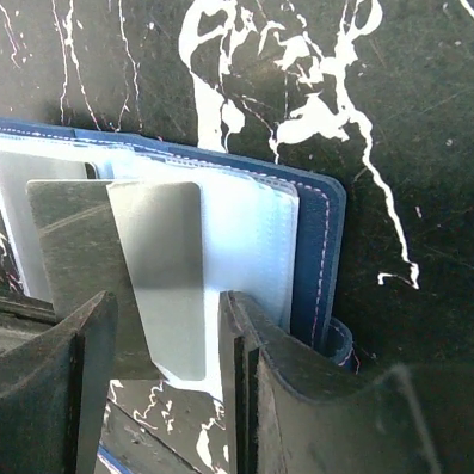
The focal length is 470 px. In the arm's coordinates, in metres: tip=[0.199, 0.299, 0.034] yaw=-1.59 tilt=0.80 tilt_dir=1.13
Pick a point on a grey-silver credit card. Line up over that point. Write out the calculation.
Grey-silver credit card: at (157, 214)
Going straight down, the gripper lands at: (187, 284)
Error right in the image ≈ -0.011 m
Error up in the image ≈ 0.023 m
Image right, in the arm's axes = (cos(yaw), sin(yaw)) = (cos(-1.59), sin(-1.59)) = (-0.019, -1.000)
Image up, in the arm's axes = (-sin(yaw), cos(yaw)) = (1.000, -0.019)
Move = error right × image right + error up × image up = -0.011 × (-0.019, -1.000) + 0.023 × (1.000, -0.019) = (0.023, 0.011) m
Goal = tip + move = (0.199, 0.299) + (0.023, 0.011) = (0.222, 0.310) m
Length of the move = √(0.023² + 0.011²) = 0.025 m
Lined up to begin with (within 0.02 m)? 0.025 ≥ 0.02, so no
